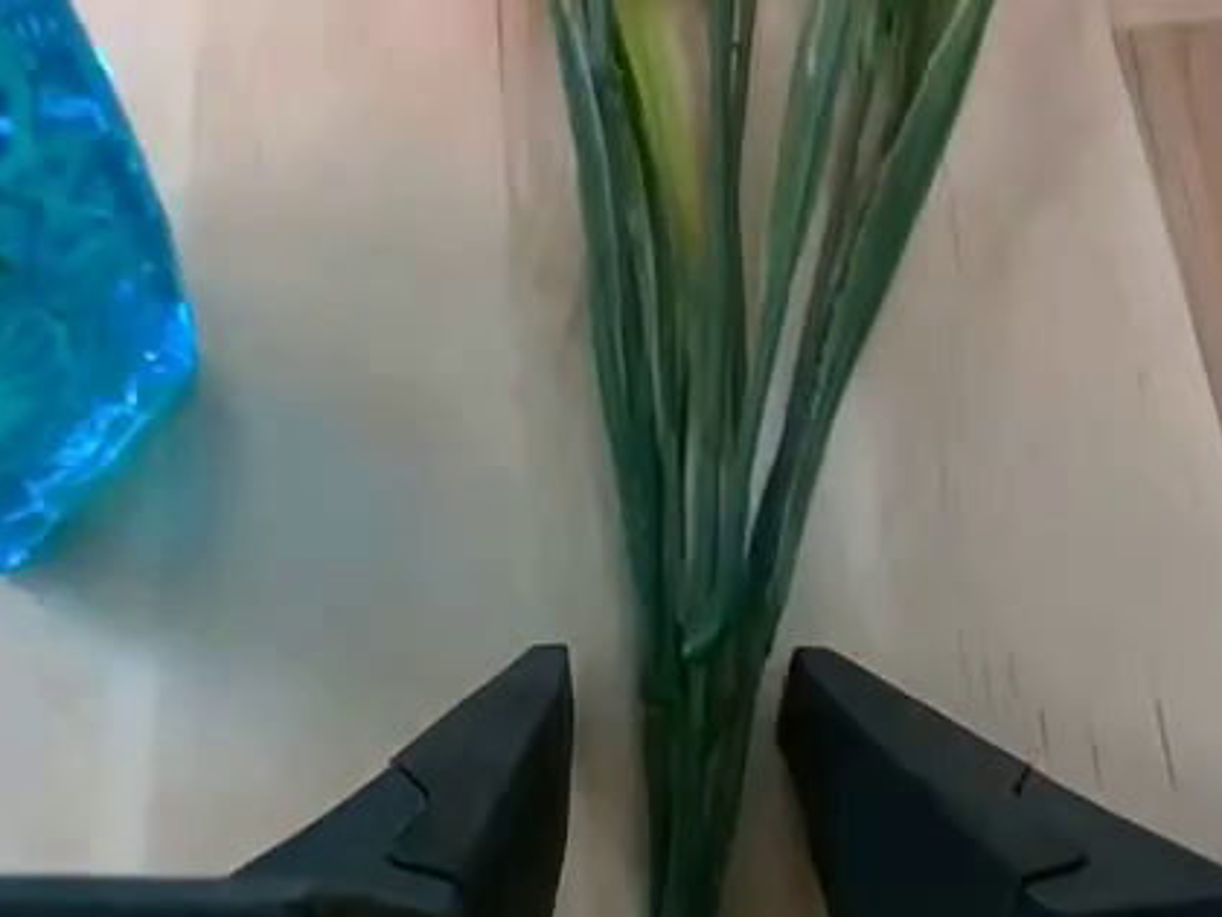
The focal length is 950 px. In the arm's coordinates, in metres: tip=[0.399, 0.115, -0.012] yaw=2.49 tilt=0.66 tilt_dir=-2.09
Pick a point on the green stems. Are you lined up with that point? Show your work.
Green stems: at (688, 438)
Where the gripper would land if lowered vertically: (695, 695)
Gap right in the picture ≈ 0.000 m
Gap up in the picture ≈ 0.029 m
Picture right, in the arm's axes = (cos(yaw), sin(yaw)) = (cos(2.49), sin(2.49)) = (-0.795, 0.606)
Picture up, in the arm's axes = (-sin(yaw), cos(yaw)) = (-0.606, -0.795)
Move = gap right * picture right + gap up * picture up = 0.000 * (-0.795, 0.606) + 0.029 * (-0.606, -0.795) = (-0.018, -0.023) m
New position = tip + move = (0.399, 0.115) + (-0.018, -0.023) = (0.381, 0.092) m
Length of the move = sqrt((-0.018)^2 + (-0.023)^2) = 0.029 m
Lined up (within 0.02 m)? 0.029 >= 0.02, so no
